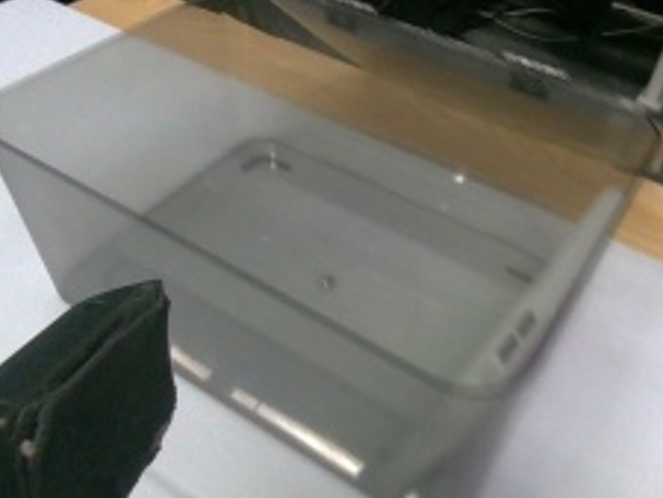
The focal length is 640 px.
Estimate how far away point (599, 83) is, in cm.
169.0
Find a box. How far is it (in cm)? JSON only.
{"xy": [358, 178], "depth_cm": 38.4}
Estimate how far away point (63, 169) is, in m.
0.296
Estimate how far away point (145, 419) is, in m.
0.084
